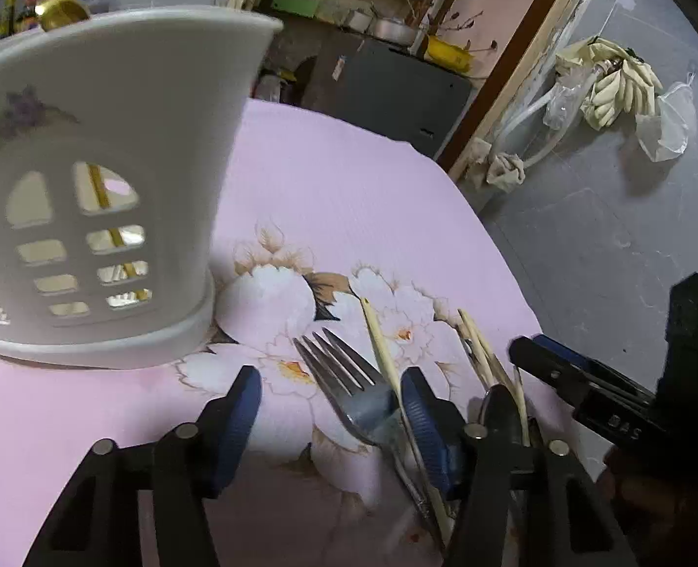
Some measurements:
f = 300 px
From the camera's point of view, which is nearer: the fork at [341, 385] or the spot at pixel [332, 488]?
Should be the spot at pixel [332, 488].
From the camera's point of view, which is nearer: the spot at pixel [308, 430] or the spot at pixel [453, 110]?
Should be the spot at pixel [308, 430].
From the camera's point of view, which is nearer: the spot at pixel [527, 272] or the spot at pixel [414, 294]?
Should be the spot at pixel [414, 294].
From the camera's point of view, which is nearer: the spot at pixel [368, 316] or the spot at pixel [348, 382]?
Should be the spot at pixel [348, 382].
